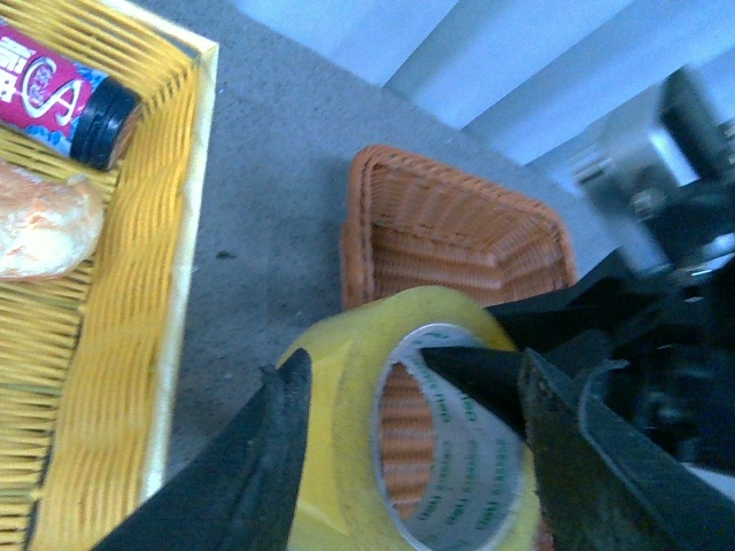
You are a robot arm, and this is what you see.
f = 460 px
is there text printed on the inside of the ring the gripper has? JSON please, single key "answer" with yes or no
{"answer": "yes"}
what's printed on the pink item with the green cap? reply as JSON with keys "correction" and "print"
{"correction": "the cap is black, not green", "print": "white lettering, including a large letter A"}
Judge whether pixel (x=449, y=136) lies more than 0.2 m away from the camera. (Y/N)
Y
What's the distance to pixel (x=66, y=424) from the camera position (meters)?
roughly 0.215 m
In terms of distance to the camera, which is greater: the brown basket near (x=459, y=230) or the bottle near (x=57, y=86)?
the brown basket
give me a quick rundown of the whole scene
Black gripper fingers are around a yellow roll of tape, with an orange-brown basket behind it on a grey surface. On the left is a yellow slotted basket holding a pink and blue labelled item and something pale and bread-like.
Pixel (x=592, y=496) vs the tape near (x=346, y=426): is the first one nearer the camera? (Y/N)
Y
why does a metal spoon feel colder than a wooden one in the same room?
Metal conducts heat away from your hand faster than wood does.
